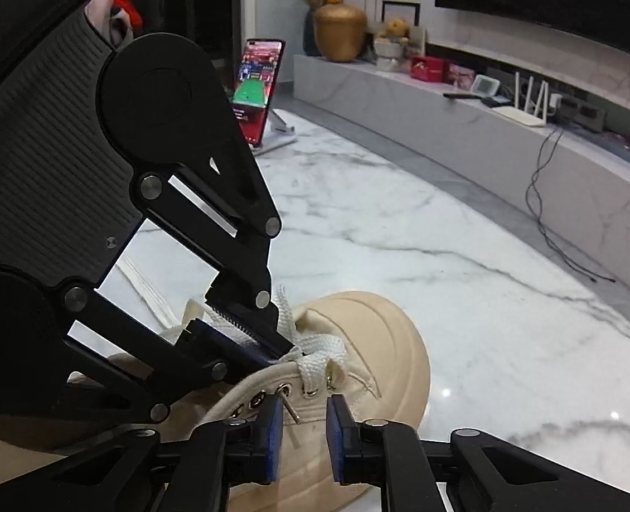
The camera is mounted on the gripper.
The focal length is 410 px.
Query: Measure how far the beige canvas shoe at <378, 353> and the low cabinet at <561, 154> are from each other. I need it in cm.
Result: 131.6 centimetres
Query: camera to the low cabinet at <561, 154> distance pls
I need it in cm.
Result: 118.6 centimetres
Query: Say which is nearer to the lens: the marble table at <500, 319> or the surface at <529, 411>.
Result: the surface at <529, 411>
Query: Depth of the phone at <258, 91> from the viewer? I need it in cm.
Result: 56.4 centimetres
